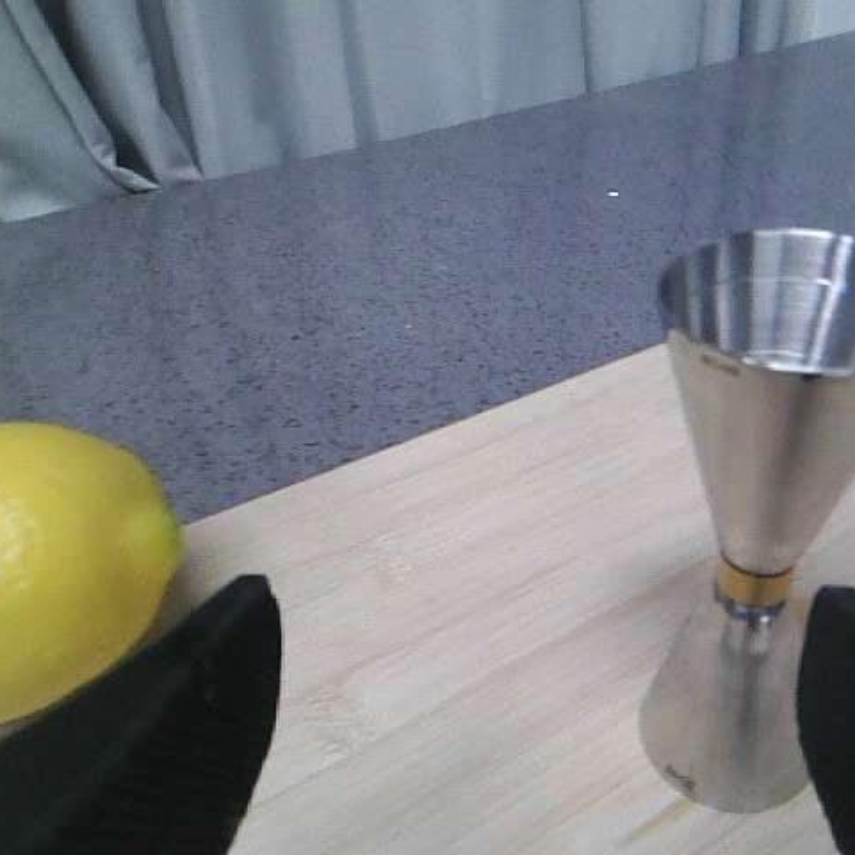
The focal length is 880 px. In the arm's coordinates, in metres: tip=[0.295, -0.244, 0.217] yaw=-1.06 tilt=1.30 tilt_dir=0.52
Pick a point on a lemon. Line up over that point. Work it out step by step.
Lemon: at (77, 529)
Going straight down, the gripper lands: below the picture
Error right in the picture ≈ -0.097 m
Error up in the picture ≈ 0.059 m
Picture right, in the arm's axes = (cos(yaw), sin(yaw)) = (cos(-1.06), sin(-1.06)) = (0.489, -0.872)
Picture up, in the arm's axes = (-sin(yaw), cos(yaw)) = (0.872, 0.489)
Move = error right · picture right + error up · picture up = -0.097 · (0.489, -0.872) + 0.059 · (0.872, 0.489) = (0.004, 0.113) m
New position = tip + move = (0.295, -0.244) + (0.004, 0.113) = (0.299, -0.131) m
Length of the move = √(0.004² + 0.113²) = 0.113 m
Already lined up (within 0.02 m)? 0.113 ≥ 0.02, so no
